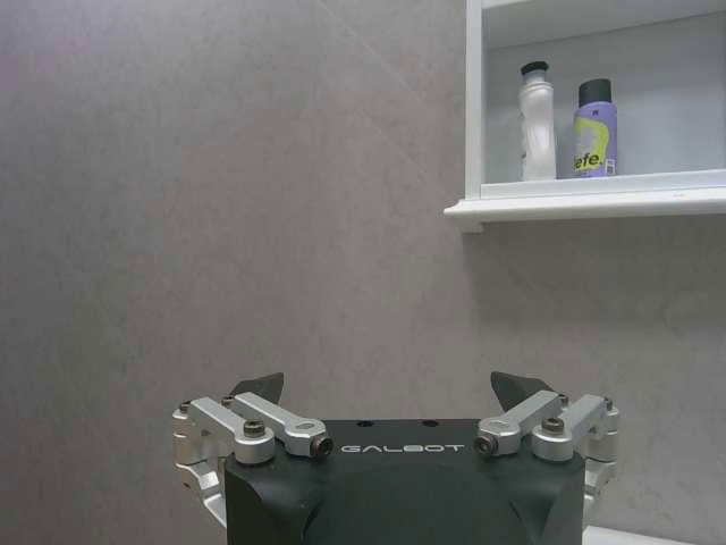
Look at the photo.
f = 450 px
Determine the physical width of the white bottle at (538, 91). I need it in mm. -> 34
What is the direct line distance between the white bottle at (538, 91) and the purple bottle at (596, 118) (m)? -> 0.071
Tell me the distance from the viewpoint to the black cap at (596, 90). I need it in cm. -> 49.8
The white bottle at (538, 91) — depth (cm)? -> 50.9
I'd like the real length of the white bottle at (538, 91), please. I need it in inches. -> 5.5
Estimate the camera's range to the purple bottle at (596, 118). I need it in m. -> 0.494
